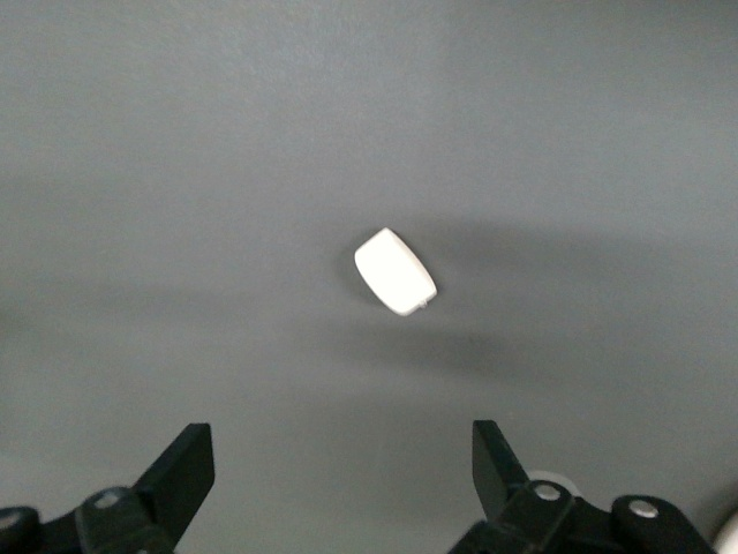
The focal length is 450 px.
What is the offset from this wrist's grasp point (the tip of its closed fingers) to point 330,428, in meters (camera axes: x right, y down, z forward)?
(-0.028, 0.070, 0.238)

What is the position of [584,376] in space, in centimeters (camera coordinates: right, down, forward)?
(17.8, 8.0, 37.4)

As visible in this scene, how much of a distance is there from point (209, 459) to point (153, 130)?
266 millimetres

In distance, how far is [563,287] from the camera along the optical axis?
35.0 centimetres

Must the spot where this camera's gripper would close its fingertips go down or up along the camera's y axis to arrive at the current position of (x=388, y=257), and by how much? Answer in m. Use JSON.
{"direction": "up", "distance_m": 0.079}

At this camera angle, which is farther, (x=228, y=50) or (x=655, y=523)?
(x=228, y=50)

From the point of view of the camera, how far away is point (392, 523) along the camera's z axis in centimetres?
43.5

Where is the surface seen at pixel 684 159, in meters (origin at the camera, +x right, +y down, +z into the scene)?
(0.222, -0.087, 0.315)

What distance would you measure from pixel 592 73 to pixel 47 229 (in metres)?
0.423

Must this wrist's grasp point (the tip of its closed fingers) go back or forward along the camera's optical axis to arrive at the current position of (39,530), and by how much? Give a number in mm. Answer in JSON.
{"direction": "back", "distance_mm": 61}

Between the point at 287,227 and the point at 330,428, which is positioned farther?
the point at 330,428

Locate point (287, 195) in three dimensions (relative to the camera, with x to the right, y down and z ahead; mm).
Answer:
(-64, -65, 336)

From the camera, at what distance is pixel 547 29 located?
11.51 inches

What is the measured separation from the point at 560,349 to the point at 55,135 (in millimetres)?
426

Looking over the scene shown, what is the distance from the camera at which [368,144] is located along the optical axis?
32.2cm

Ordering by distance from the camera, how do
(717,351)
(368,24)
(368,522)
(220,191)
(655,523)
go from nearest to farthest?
(655,523) < (368,24) < (220,191) < (717,351) < (368,522)

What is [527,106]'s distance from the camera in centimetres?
30.8

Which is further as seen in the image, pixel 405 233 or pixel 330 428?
pixel 330 428

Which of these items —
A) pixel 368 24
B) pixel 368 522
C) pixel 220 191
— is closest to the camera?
pixel 368 24

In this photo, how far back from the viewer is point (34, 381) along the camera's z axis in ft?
1.315

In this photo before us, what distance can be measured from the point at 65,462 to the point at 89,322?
15.9 cm

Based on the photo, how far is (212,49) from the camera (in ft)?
1.003

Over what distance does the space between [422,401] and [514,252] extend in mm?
150

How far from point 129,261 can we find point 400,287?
22.1 centimetres

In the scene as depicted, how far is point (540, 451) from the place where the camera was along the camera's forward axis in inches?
15.77

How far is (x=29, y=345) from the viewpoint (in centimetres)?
38.9

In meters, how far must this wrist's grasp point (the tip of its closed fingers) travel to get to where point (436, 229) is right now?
0.212
